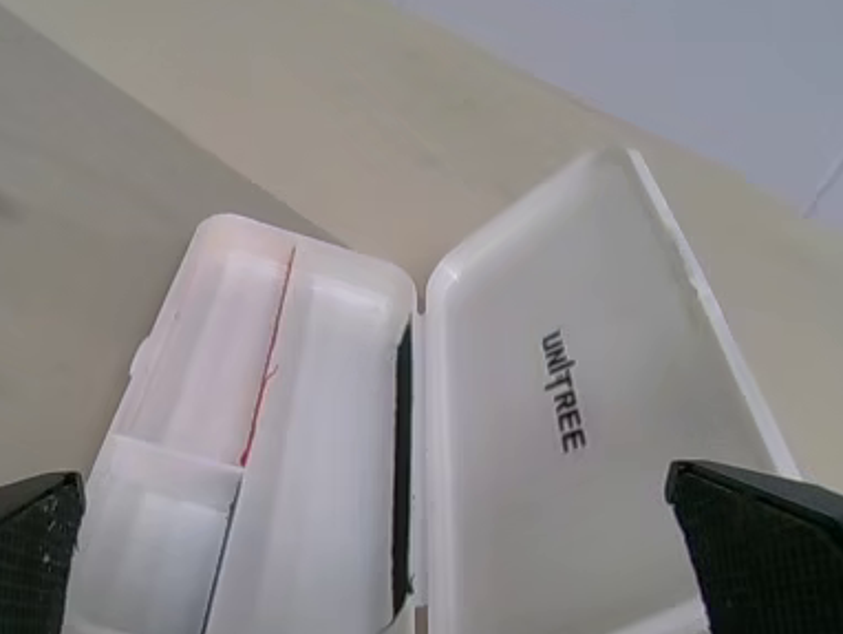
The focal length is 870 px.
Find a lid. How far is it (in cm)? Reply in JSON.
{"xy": [583, 365], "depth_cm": 24.0}
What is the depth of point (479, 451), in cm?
25.5
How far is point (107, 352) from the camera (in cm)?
27.5
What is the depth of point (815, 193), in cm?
58.1
